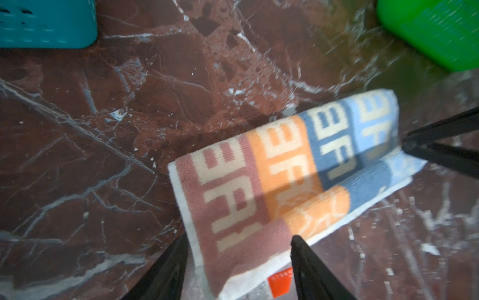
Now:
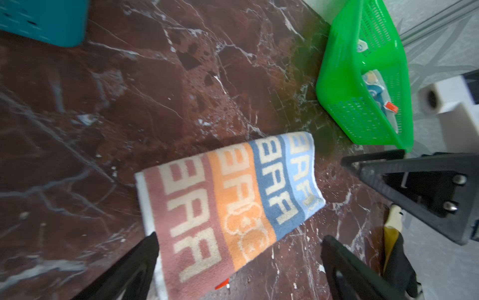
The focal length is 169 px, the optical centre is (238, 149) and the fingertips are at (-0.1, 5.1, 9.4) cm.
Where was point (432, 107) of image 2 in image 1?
out of view
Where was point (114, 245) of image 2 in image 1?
[168, 237]
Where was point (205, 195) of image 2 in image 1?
[248, 183]
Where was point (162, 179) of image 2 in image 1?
[195, 166]
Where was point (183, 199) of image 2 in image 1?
[222, 190]
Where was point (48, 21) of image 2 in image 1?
[59, 22]
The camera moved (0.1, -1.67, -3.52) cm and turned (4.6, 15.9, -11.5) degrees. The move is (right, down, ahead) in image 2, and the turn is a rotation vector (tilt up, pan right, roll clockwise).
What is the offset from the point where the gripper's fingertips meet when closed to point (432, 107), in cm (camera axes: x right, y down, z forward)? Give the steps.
In image 1: out of view, so can't triangulate
Depth by eye ≈ 18.7 cm
Right of the camera ≈ 21.6 cm
Down from the camera ≈ -4.4 cm
Offset = (right, down, depth) - fingertips = (21.6, -4.4, 18.7) - (-0.1, 5.1, 9.4) = (21.7, -9.5, 9.3) cm
Would closing now pinch that exact spot? no
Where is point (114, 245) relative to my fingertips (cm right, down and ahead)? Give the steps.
In image 1: (168, 237)
Lens distortion: small
With the camera's turn undone = (168, 237) rotated by (-4.6, -15.9, 11.5) degrees = (75, 250)
Disparity in x = 75 - 114 = -39 px
Pixels from centre = 75 - 238 = -163 px
Depth = (focal length · move right - pixels from centre · move ahead) / disparity = (169 · 0.1 - (-163) · (-3.52)) / (-39) = (16.9 - 573.76) / (-39) = -556.86 / (-39) = 14.3 cm
Right of the camera ≈ -10.5 cm
Down from the camera ≈ 7.6 cm
Offset = (right, down, depth) - fingertips = (-10.5, 7.6, 14.3) - (-0.1, 5.1, 9.4) = (-10.4, 2.5, 4.9) cm
Would closing now pinch that exact spot? no
